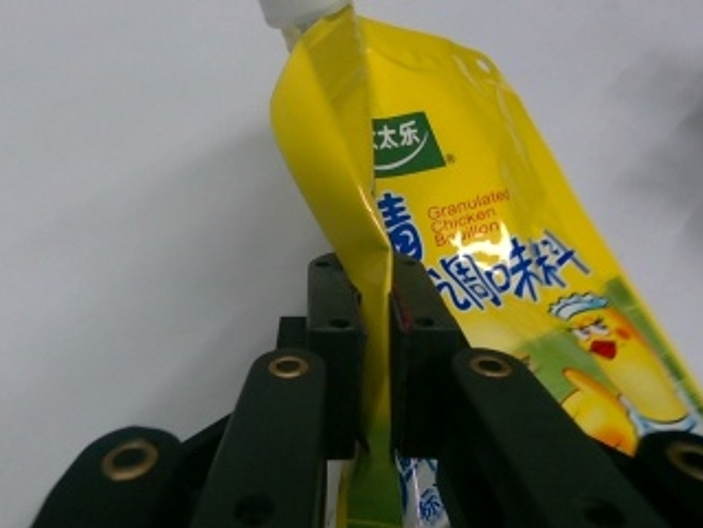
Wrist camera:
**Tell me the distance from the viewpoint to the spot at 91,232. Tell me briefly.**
The spot at 91,232 has a depth from the camera of 5.9 inches.

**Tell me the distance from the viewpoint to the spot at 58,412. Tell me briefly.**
The spot at 58,412 has a depth from the camera of 4.9 inches.

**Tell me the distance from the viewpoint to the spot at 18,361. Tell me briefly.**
The spot at 18,361 has a depth from the camera of 5.0 inches.

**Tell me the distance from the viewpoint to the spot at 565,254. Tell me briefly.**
The spot at 565,254 has a depth from the camera of 5.9 inches.

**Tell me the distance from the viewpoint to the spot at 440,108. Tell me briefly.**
The spot at 440,108 has a depth from the camera of 5.6 inches.

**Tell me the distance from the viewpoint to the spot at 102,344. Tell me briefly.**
The spot at 102,344 has a depth from the camera of 5.3 inches.

